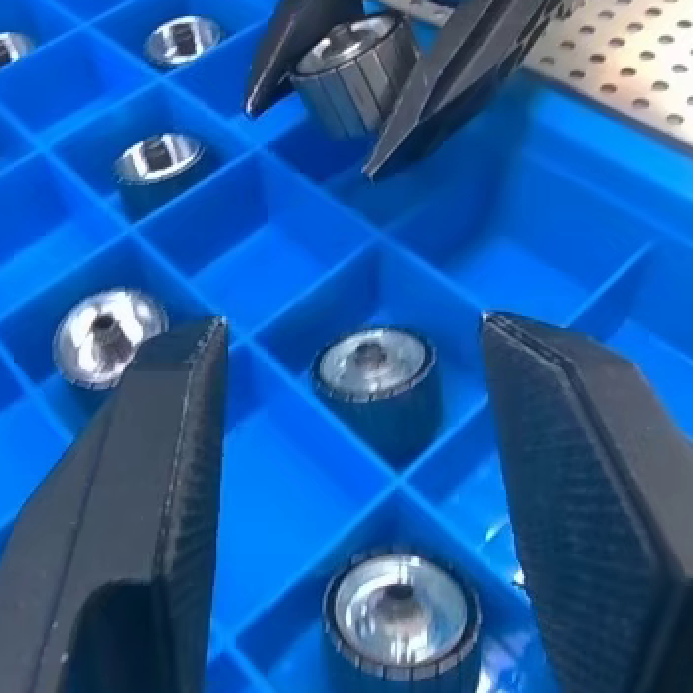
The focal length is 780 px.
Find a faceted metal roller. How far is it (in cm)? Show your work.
Position in the image: (350, 78)
Opposite edges: (316, 116), (409, 30)
Size in the image = √((409 - 316)² + (116 - 30)²) = 127 px
Real size ≈ 3.4 cm
Depth = focal length × real size / size in the image = 780 × 3.4 / 127 = 20.9 cm
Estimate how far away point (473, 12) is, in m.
0.198
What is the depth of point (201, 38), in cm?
32.2
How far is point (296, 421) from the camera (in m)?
0.214
